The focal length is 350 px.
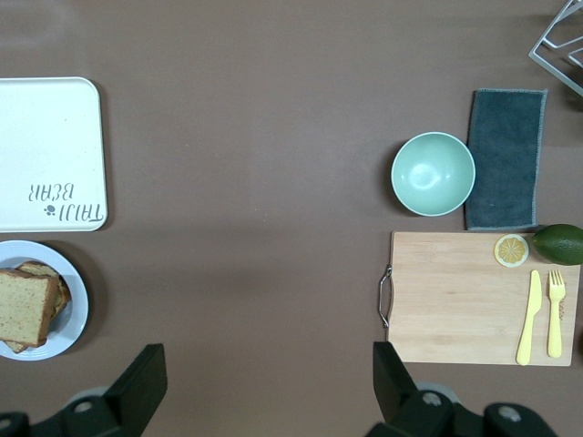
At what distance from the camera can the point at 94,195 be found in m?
0.621

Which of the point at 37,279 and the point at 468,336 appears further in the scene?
the point at 468,336

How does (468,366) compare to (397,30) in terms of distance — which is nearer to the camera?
(397,30)

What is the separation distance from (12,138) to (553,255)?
935 mm

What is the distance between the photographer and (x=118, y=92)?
605mm

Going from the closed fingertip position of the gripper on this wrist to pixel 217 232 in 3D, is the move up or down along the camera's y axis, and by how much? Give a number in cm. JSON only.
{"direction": "up", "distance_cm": 3.7}

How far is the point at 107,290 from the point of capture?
0.642 meters

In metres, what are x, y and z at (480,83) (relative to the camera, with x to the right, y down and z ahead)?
(0.316, -0.231, 0.591)

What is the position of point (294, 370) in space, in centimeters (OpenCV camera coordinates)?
(0.2, 27.9, 64.8)

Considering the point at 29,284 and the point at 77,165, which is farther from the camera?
the point at 77,165

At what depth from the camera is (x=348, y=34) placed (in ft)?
1.924

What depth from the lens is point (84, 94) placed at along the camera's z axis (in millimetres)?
603

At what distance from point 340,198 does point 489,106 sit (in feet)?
0.965

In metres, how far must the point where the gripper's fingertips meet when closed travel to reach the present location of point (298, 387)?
0.549

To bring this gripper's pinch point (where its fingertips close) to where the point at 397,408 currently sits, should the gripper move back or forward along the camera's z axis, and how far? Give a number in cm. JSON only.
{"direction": "back", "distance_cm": 5.2}

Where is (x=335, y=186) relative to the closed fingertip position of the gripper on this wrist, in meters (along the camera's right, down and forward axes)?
(0.084, -0.118, 0.449)

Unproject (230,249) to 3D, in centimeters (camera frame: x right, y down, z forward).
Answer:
(-11.1, 5.3, 62.8)

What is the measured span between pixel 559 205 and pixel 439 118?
0.262 m

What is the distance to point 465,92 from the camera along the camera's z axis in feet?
1.944

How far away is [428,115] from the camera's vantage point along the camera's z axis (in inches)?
23.52

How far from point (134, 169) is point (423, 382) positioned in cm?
63.9

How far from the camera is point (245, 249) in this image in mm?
627

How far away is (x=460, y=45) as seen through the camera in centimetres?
58.5

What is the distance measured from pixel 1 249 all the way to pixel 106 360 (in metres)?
0.267

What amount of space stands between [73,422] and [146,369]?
0.033 metres
